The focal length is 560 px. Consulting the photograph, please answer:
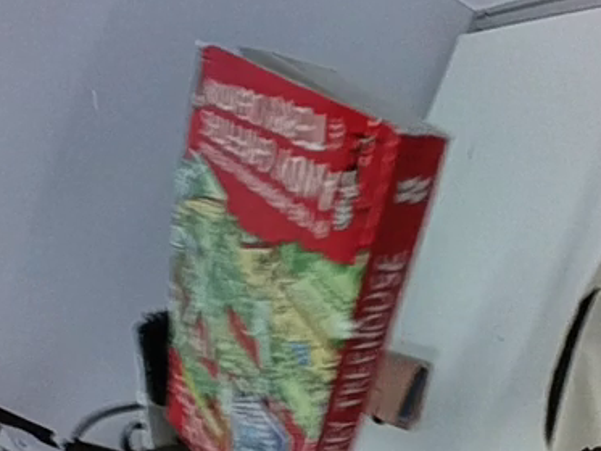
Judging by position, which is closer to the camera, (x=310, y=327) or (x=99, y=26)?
(x=310, y=327)

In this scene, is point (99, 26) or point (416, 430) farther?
point (99, 26)

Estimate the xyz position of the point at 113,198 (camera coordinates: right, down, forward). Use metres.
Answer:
(-0.258, -0.035, 0.739)

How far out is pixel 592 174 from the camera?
0.458 metres

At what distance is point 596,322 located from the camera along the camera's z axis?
0.291 m

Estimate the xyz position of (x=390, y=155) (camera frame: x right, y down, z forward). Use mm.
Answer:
(19, -14, 113)

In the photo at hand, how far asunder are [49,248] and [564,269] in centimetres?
64.7

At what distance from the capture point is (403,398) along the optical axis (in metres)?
0.577

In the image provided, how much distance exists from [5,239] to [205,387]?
0.623 metres

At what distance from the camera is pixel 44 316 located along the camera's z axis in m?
0.741

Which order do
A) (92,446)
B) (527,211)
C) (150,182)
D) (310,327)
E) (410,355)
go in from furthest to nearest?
(150,182), (410,355), (527,211), (92,446), (310,327)

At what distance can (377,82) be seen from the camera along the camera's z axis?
808 millimetres

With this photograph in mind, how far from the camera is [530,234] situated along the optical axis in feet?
1.689

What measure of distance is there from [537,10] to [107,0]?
57.5 centimetres

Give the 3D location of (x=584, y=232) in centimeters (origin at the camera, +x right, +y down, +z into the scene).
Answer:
(24.9, 0.8, 44.6)

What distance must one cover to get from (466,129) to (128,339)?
55.9cm

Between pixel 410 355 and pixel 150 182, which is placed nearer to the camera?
pixel 410 355

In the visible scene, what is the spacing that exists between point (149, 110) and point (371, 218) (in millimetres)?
668

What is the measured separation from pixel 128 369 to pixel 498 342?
1.775 feet

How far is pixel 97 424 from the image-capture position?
78.8 cm

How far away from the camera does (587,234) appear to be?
1.445 feet

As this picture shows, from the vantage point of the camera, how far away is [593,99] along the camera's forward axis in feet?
1.594

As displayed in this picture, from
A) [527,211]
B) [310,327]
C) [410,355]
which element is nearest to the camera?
[310,327]
